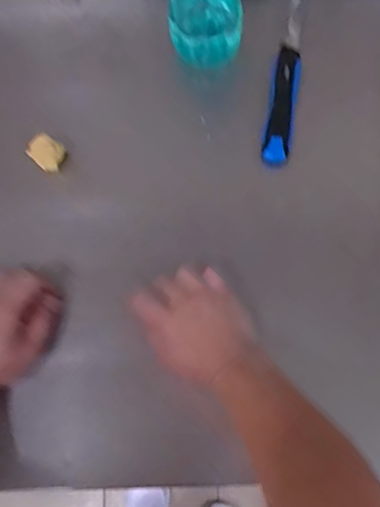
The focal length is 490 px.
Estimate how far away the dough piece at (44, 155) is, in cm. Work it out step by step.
Edges: (28, 142), (63, 165)
Actual size ≈ 4.7 cm
Size in pixels = √((63 - 28)² + (165 - 142)²) = 42 px
Distance from the camera = focal length · actual size / size in pixels = 490 · 4.7 / 42 = 54.8 cm
